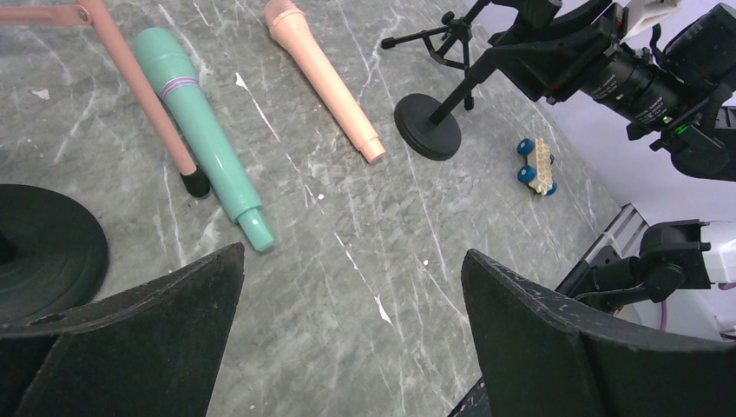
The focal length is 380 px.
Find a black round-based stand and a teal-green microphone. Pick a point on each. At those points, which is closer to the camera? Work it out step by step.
Black round-based stand: at (433, 139), depth ≈ 52.1 cm
Teal-green microphone: at (164, 61), depth ≈ 34.1 cm
Comparison: 34.1 < 52.1
Answer: teal-green microphone
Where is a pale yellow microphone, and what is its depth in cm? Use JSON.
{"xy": [290, 32], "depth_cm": 45.0}
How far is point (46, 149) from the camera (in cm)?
30.0
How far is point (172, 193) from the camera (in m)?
0.33
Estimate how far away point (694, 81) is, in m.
0.36
